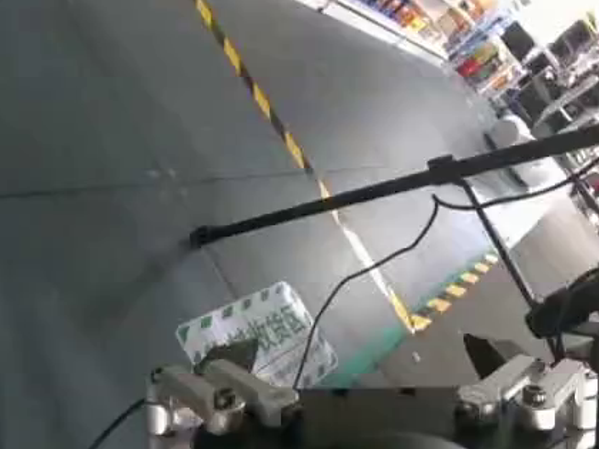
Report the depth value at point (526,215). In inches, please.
121 inches
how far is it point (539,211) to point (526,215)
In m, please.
0.49 meters
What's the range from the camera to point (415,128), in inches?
97 inches
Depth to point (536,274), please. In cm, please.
237 centimeters
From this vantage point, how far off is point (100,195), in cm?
83 centimeters
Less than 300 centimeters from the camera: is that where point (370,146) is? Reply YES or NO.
YES
